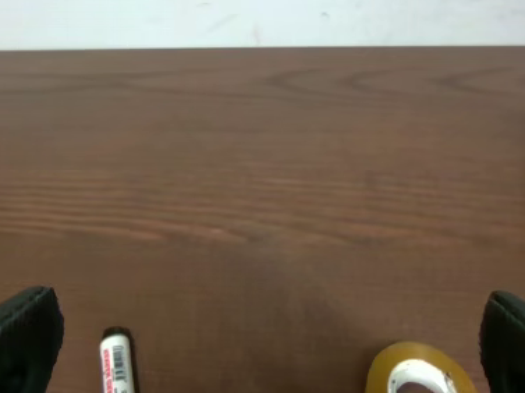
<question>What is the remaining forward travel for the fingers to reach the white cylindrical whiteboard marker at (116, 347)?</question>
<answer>107 millimetres or so.</answer>
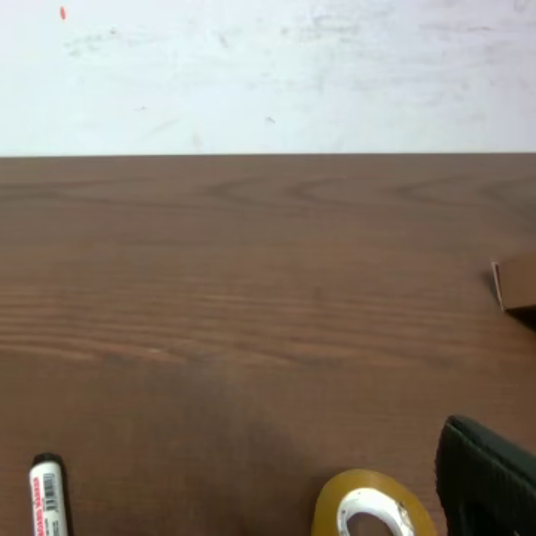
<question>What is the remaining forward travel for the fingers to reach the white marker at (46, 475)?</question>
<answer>107 millimetres or so.</answer>
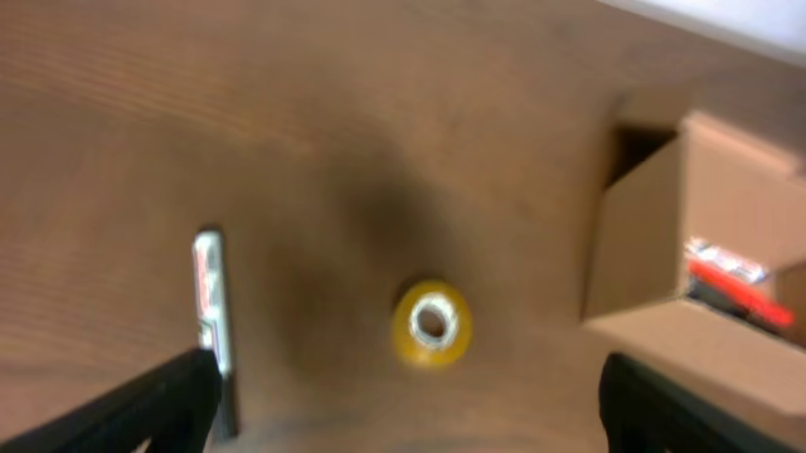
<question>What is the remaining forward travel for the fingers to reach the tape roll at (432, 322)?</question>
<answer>163 millimetres or so.</answer>
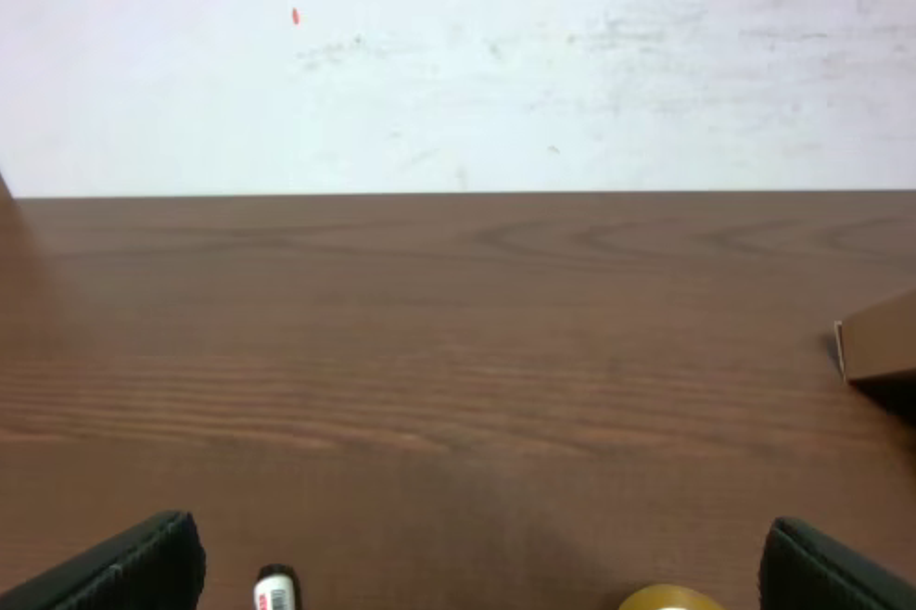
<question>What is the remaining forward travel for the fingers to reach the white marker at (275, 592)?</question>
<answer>107 millimetres or so.</answer>
